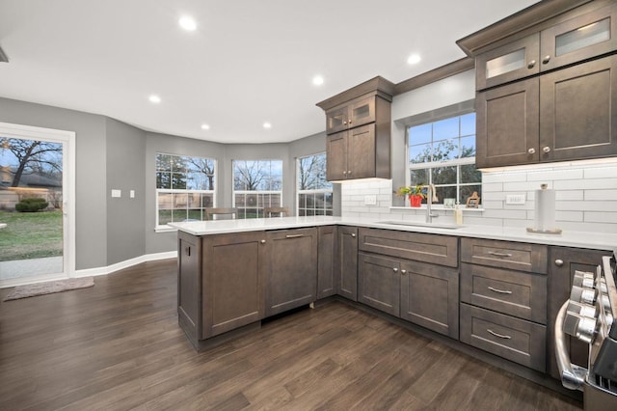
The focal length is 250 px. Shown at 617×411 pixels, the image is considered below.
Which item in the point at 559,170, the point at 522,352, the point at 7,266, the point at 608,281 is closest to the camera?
the point at 608,281

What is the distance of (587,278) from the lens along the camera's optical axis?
2.85 feet

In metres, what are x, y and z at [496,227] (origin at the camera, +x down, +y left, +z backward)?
(0.19, -1.66, -2.22)

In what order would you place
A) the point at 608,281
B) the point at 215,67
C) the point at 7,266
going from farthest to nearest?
the point at 7,266 > the point at 215,67 > the point at 608,281

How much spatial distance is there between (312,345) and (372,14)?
101 inches

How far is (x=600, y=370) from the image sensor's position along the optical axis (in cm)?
41

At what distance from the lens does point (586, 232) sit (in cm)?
187

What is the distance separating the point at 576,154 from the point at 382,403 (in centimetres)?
205

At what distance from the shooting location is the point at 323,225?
108 inches

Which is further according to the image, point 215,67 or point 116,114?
point 116,114

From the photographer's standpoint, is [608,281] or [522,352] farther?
[522,352]

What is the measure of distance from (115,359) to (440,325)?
2.48 metres

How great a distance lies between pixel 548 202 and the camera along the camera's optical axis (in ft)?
6.07

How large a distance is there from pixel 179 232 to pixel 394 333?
6.96 feet

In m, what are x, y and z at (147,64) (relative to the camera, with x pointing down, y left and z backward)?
(-1.42, 1.62, -2.54)

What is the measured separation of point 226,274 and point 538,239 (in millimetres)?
2191

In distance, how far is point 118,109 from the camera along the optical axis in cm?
376

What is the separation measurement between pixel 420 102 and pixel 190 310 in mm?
3128

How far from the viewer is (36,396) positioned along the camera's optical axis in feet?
4.86

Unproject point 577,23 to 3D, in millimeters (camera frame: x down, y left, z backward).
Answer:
(-1225, -1817, -1703)

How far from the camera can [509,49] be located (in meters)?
2.00

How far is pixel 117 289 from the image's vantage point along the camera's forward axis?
10.8 ft

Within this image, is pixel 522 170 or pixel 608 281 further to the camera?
pixel 522 170
